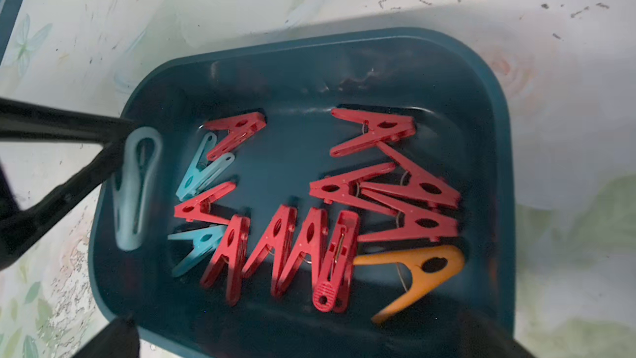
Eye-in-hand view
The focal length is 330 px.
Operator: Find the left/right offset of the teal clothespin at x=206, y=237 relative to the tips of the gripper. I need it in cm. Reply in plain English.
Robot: Approximately 6 cm left.
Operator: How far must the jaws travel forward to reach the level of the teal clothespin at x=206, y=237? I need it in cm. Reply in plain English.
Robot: Around 13 cm to go.
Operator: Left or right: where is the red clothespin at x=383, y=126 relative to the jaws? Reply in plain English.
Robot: Right, judging by the image.
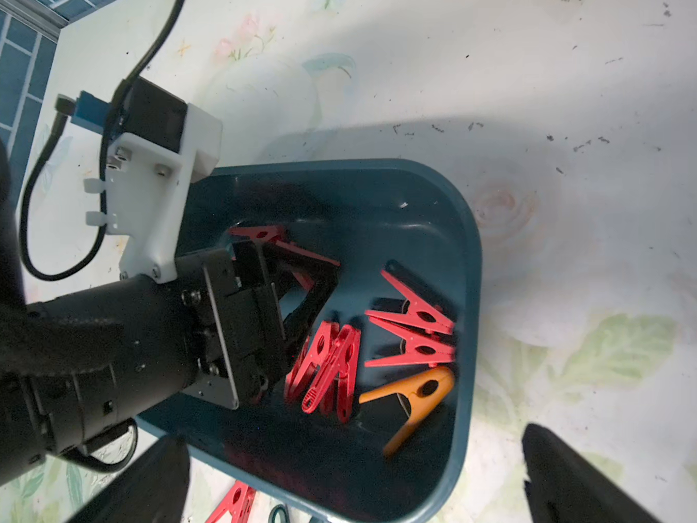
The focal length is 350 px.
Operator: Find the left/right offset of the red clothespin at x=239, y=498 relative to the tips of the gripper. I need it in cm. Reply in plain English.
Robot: Approximately 8 cm left.
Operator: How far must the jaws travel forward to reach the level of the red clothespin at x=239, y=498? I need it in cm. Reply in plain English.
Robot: Around 8 cm to go.
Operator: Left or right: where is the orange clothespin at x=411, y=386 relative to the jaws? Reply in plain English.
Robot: Right, judging by the image.
